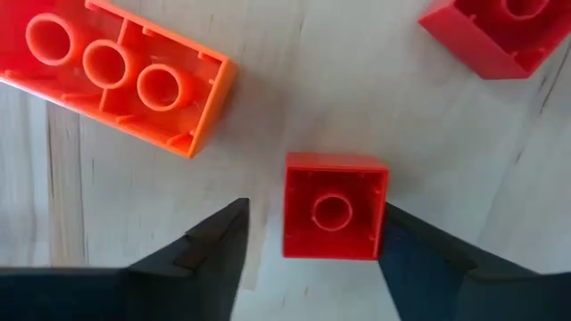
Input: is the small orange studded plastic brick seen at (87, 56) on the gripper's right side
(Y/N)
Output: N
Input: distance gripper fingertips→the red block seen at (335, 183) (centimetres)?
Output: 1.7 cm
